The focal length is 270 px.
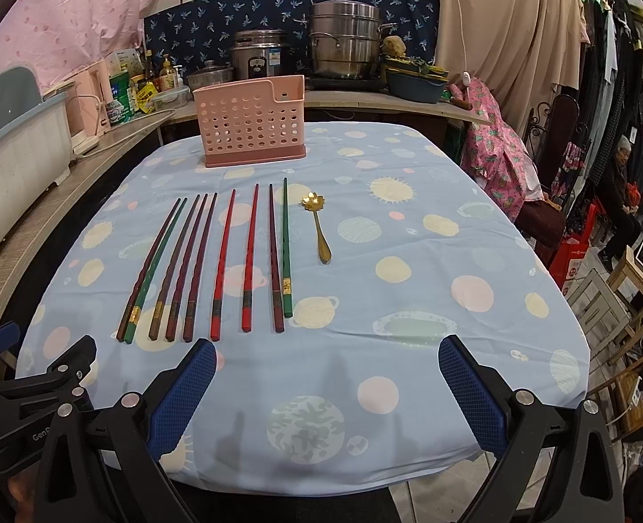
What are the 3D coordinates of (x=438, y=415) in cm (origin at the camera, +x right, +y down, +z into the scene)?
(8.3, 11.0, 16.1)

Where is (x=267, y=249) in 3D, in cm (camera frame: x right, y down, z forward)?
(-5.8, -1.3, 29.1)

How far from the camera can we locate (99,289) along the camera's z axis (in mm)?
246

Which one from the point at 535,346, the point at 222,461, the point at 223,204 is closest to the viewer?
the point at 222,461

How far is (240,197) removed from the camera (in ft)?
1.207

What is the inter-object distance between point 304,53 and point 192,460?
1.465 metres

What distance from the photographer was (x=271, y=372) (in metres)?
0.192

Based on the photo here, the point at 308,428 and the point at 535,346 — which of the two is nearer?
the point at 308,428

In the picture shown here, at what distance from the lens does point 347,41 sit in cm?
72.4

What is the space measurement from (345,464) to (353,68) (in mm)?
1078

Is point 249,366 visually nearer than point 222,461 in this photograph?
No

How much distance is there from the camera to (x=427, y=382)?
0.596 ft

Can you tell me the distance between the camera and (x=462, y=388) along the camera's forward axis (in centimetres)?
8.4

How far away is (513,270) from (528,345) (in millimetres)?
102

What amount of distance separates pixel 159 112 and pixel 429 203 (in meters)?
0.813

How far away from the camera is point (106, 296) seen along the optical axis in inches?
9.46

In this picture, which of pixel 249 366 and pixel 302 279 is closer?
pixel 249 366

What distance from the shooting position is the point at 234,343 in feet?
0.687

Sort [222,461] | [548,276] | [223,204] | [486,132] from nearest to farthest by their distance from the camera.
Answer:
[222,461]
[548,276]
[223,204]
[486,132]

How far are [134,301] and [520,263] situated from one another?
0.440m

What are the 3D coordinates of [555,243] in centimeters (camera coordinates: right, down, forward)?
(96.1, -7.8, 82.6)

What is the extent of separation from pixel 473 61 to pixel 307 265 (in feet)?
4.531

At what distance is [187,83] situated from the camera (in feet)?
3.573
